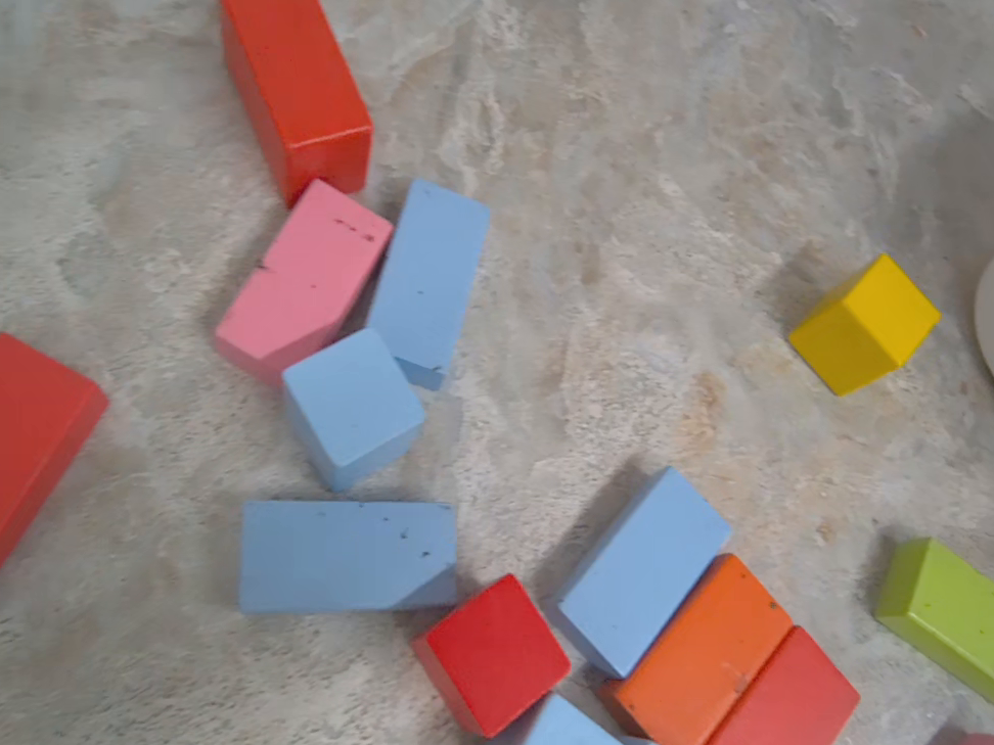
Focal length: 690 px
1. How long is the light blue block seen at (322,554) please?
About 2.3 in
